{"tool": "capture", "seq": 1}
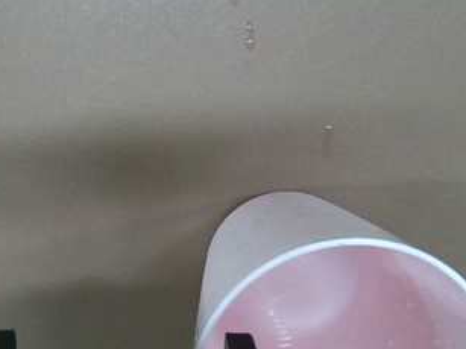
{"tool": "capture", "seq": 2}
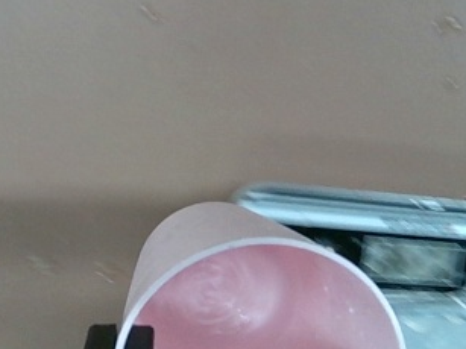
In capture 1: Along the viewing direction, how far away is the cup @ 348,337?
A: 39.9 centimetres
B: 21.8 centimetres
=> B
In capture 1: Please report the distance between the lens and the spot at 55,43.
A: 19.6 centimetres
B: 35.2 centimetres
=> A
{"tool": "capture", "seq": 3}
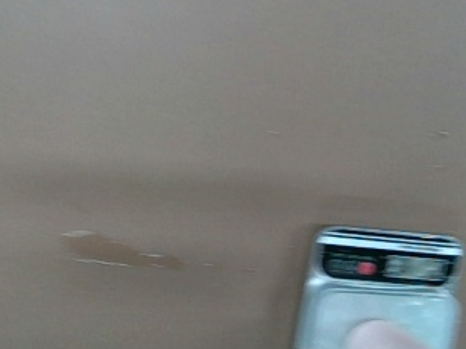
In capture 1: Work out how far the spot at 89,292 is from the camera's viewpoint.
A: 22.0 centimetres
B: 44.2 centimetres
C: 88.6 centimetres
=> A
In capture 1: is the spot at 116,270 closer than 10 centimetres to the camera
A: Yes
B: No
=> B
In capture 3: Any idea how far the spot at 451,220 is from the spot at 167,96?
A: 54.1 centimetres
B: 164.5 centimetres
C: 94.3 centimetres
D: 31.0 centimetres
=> D
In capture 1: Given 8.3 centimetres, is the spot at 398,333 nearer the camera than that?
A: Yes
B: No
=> B
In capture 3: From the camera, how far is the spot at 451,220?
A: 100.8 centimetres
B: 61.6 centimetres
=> B
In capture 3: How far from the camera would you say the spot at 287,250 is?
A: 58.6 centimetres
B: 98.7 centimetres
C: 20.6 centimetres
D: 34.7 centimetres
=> A
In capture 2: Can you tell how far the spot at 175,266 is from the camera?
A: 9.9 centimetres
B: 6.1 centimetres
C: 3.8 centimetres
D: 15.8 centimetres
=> D
